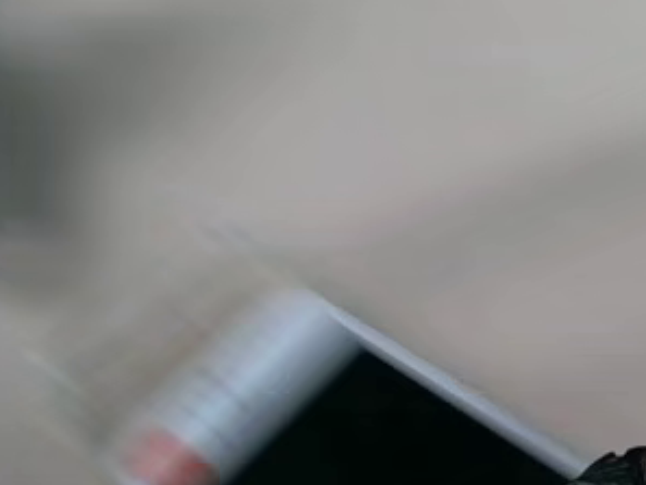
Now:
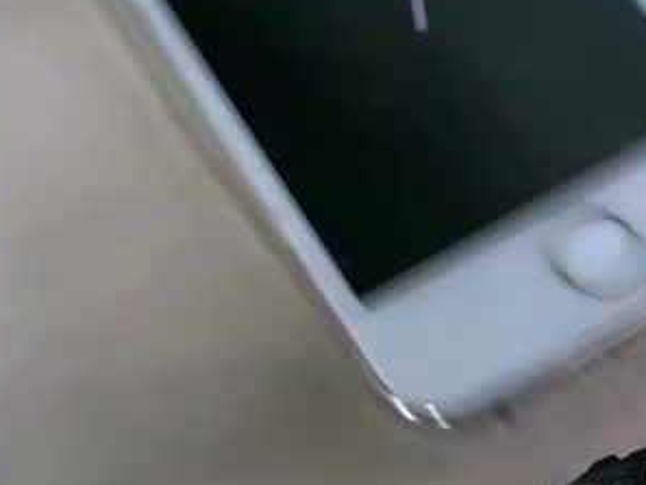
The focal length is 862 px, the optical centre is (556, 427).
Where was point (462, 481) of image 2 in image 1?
out of view
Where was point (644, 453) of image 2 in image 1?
on the gripper
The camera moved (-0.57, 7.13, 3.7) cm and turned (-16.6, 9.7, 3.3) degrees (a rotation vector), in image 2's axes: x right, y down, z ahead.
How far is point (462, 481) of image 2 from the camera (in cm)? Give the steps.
In image 1: out of view, so can't triangulate
Depth by eye ~ 10.3 cm
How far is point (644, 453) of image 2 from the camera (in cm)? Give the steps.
In image 1: it moves with the camera, so can't triangulate
Depth by eye ~ 9.5 cm
